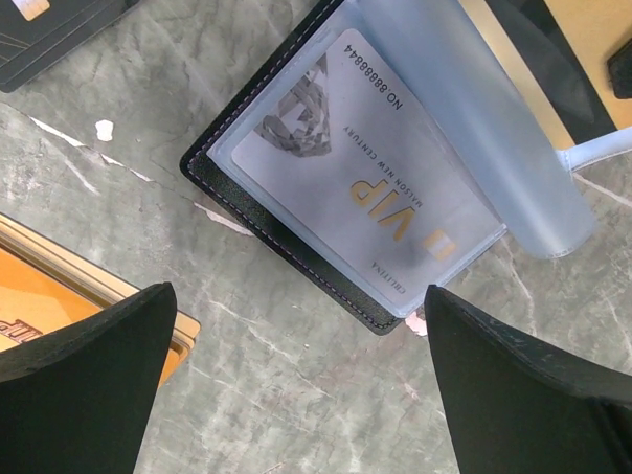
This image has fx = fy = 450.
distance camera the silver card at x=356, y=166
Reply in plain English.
Maybe 149 millimetres.
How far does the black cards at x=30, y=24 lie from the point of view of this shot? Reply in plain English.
Roughly 128 millimetres from the viewpoint.
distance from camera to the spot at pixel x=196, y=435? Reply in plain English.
It's about 205 millimetres away.
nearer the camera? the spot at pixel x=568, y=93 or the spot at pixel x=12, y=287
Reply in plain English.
the spot at pixel x=568, y=93
